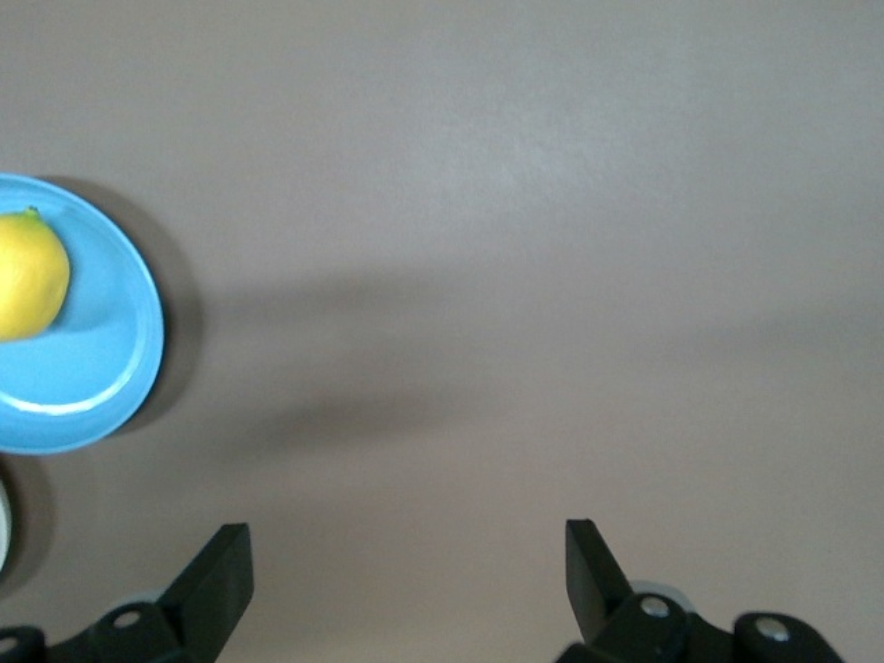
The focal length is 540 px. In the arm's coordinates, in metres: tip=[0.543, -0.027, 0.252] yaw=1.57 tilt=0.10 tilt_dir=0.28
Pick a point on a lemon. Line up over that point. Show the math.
Lemon: pixel (35, 268)
Going straight down, the gripper lands at: (418, 344)
Offset right in the image ≈ -0.244 m
Offset up in the image ≈ 0.067 m
Image right, in the arm's axes = (cos(yaw), sin(yaw)) = (cos(1.57), sin(1.57)) = (0.001, 1.000)
Image up, in the arm's axes = (-sin(yaw), cos(yaw)) = (-1.000, 0.001)
Move = offset right × image right + offset up × image up = -0.244 × (0.001, 1.000) + 0.067 × (-1.000, 0.001) = (-0.067, -0.244) m
Target = tip + move = (0.543, -0.027) + (-0.067, -0.244) = (0.476, -0.271) m
Distance to move = √((-0.067)² + (-0.244)²) = 0.253 m
Lined up to begin with (within 0.02 m)? 0.253 ≥ 0.02, so no
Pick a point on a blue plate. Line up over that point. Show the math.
Blue plate: pixel (78, 379)
Going straight down, the gripper lands at: (418, 344)
Offset right in the image ≈ -0.257 m
Offset up in the image ≈ -0.019 m
Image right, in the arm's axes = (cos(yaw), sin(yaw)) = (cos(1.57), sin(1.57)) = (0.001, 1.000)
Image up, in the arm's axes = (-sin(yaw), cos(yaw)) = (-1.000, 0.001)
Move = offset right × image right + offset up × image up = -0.257 × (0.001, 1.000) + (-0.019) × (-1.000, 0.001) = (0.019, -0.257) m
Target = tip + move = (0.543, -0.027) + (0.019, -0.257) = (0.562, -0.284) m
Distance to move = √(0.019² + (-0.257)²) = 0.258 m
Lined up to begin with (within 0.02 m)? 0.258 ≥ 0.02, so no
